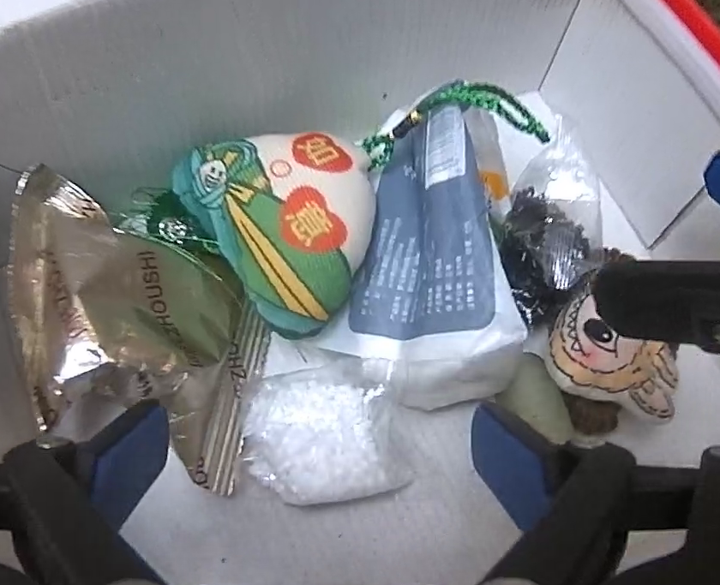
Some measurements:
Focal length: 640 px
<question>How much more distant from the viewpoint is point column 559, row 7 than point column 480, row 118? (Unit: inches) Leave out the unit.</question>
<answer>1.7</answer>
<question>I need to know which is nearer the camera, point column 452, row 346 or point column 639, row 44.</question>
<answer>point column 452, row 346</answer>
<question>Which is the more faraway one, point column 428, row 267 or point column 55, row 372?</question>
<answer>point column 428, row 267</answer>
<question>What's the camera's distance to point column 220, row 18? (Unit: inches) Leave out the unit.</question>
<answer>7.4</answer>
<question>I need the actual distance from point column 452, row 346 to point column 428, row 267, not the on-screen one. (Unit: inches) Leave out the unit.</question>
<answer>1.1</answer>
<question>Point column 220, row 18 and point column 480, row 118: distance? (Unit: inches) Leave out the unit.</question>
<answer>3.7</answer>
